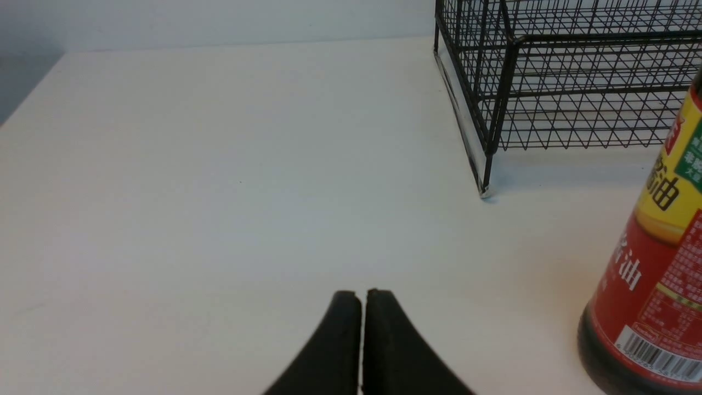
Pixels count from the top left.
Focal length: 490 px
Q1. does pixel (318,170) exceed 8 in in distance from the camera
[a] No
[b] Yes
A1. [b]

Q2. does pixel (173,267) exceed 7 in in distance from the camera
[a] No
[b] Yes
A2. [b]

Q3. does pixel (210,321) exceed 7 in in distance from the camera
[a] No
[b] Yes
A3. [b]

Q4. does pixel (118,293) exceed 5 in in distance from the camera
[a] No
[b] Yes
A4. [b]

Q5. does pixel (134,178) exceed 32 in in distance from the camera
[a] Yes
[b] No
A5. [b]

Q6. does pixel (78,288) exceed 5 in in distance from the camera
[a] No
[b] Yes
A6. [b]

